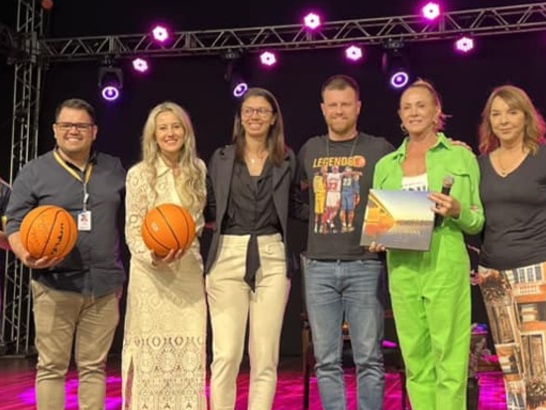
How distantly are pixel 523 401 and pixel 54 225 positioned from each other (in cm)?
199

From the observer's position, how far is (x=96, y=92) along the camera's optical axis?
349 inches

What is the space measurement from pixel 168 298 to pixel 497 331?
4.48 feet

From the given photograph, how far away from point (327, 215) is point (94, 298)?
1082 mm

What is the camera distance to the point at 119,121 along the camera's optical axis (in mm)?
8745

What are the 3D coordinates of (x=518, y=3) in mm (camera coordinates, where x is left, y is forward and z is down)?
(-2525, 7911, -2068)

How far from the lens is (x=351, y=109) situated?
135 inches

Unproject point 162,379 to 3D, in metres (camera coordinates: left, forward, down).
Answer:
(0.47, 3.31, 0.75)

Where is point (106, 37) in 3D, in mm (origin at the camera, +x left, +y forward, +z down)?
(1806, 8324, -1819)

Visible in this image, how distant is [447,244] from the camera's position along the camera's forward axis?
3.04m

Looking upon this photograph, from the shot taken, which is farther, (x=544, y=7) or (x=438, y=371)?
(x=544, y=7)

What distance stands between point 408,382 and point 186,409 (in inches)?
37.3

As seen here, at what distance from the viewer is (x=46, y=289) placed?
3.33m

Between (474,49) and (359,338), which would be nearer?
(359,338)

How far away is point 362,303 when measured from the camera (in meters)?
3.31

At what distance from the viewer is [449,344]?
3.02m

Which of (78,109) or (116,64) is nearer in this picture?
(78,109)

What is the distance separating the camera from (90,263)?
3.35 m

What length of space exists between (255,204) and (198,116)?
17.5ft

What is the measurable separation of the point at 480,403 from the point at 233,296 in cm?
258

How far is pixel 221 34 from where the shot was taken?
8.39 m
